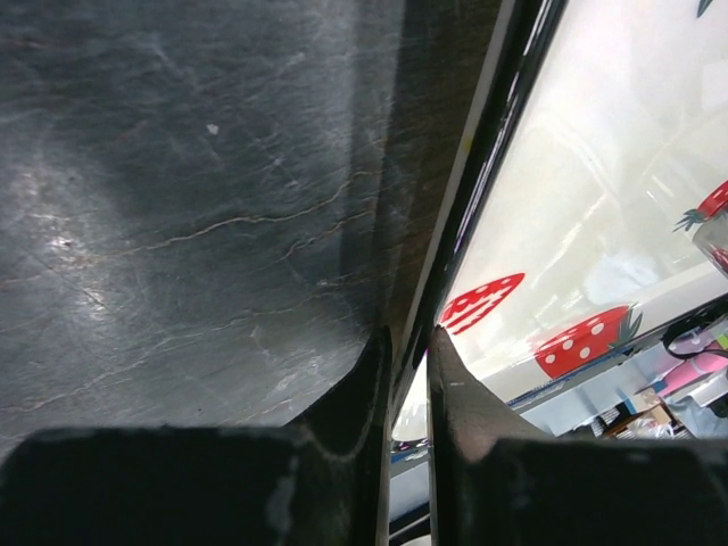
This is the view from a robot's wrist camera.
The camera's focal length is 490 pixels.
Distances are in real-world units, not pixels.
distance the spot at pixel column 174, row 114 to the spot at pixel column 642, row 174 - 125 mm.
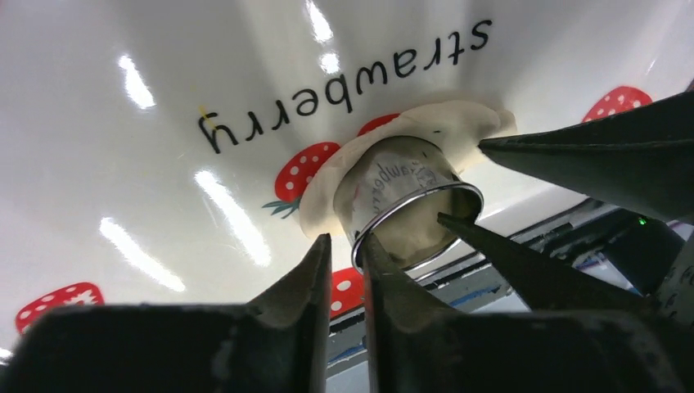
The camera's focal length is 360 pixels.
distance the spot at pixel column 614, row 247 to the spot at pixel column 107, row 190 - 424 mm.
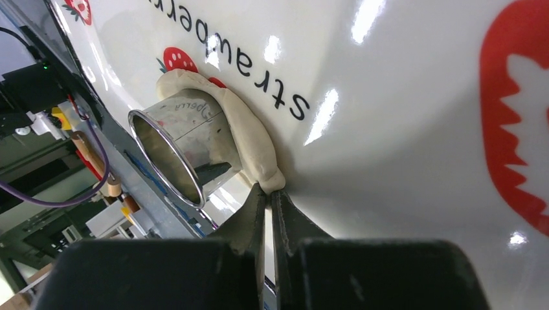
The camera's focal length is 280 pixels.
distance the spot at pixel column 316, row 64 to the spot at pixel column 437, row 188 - 52 mm.
